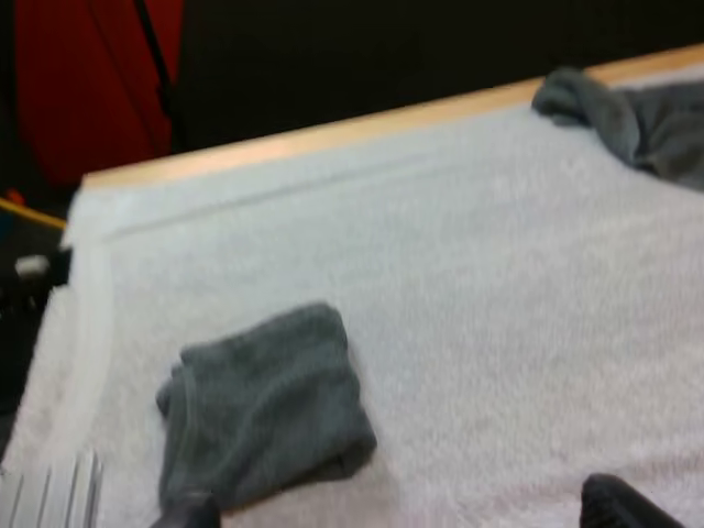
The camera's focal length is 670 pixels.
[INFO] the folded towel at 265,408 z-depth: 45.4 cm
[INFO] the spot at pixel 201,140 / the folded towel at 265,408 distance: 93.1 cm
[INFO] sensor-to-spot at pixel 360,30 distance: 116.1 cm
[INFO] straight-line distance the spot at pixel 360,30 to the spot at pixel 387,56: 6.8 cm
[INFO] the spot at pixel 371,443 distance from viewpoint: 43.7 cm
